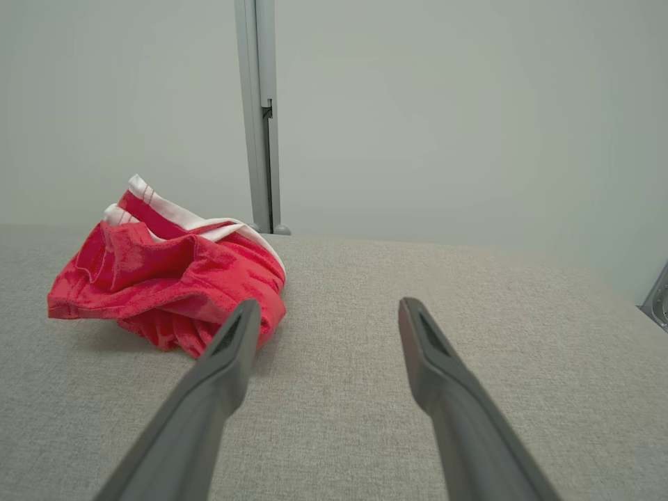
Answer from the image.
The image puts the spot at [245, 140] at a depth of 73.8 cm.
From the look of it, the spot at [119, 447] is 17.8 cm from the camera.
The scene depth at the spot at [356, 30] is 64.2 cm.
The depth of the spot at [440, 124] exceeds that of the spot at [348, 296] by 38.0 cm.
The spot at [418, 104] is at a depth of 69.3 cm.
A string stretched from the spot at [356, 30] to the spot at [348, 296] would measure 53.8 cm.
